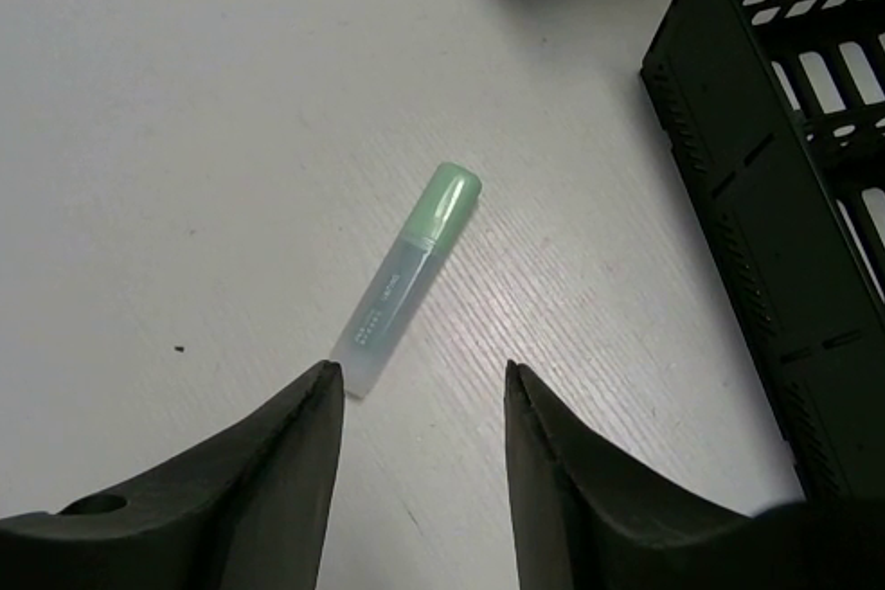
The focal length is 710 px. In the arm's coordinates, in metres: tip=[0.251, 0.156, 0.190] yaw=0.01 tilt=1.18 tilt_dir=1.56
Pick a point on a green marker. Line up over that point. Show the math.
Green marker: pixel (441, 211)
Spot straight below the gripper: (422, 451)
Error right in the picture ≈ 0.007 m
Error up in the picture ≈ 0.110 m
Picture right, in the arm's axes = (cos(yaw), sin(yaw)) = (cos(0.01), sin(0.01)) = (1.000, 0.010)
Picture up, in the arm's axes = (-sin(yaw), cos(yaw)) = (-0.010, 1.000)
Move = error right * picture right + error up * picture up = 0.007 * (1.000, 0.010) + 0.110 * (-0.010, 1.000) = (0.006, 0.110) m
Target = tip + move = (0.251, 0.156) + (0.006, 0.110) = (0.257, 0.266) m
Distance to move = sqrt(0.006^2 + 0.110^2) = 0.110 m
Lined up to begin with (within 0.02 m)? 0.110 >= 0.02, so no
